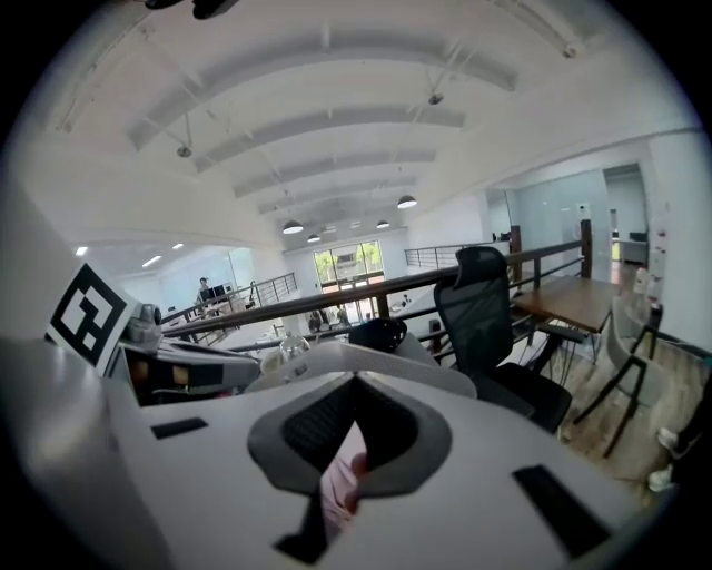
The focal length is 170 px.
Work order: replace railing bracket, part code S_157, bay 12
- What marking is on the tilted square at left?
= It has a blocky black-and-white marker pattern.
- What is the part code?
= S_157
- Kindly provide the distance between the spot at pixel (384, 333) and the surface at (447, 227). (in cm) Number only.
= 492
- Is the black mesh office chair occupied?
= No, the black mesh office chair is empty.
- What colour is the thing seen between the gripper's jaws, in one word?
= Pink
